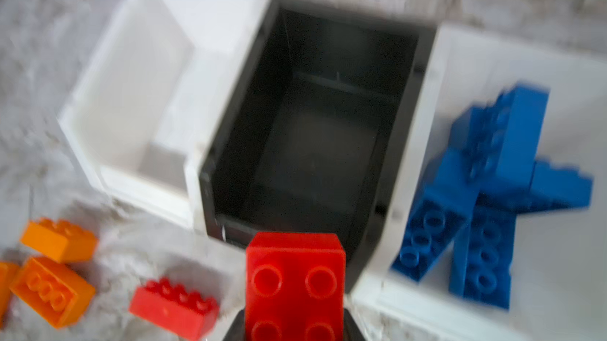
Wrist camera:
Suppose a radar at the camera lens pinged once. Would the echo off the orange brick at 54,290 arrive after the echo off the red lego at 295,283?
Options: no | yes
yes
If you swept your gaze across the photo from one side edge to the other, which edge, left or right, should you start from to reach the blue lego at 482,255 as late as possible?
Options: left | right
left
When swapping the orange brick at 54,290 and the red lego at 295,283, which object travels toward the right of the frame: the orange brick at 54,290 or the red lego at 295,283?
Options: the red lego | the orange brick
the orange brick
Moving at the same steady speed straight from the camera, which could the gripper reach first, the blue lego at 482,255 or the red lego at 295,283?
Options: the red lego | the blue lego
the red lego
Reading the scene right to left like a line of text, which comes first, the orange brick at 54,290 or the blue lego at 482,255?
Options: the orange brick | the blue lego
the blue lego
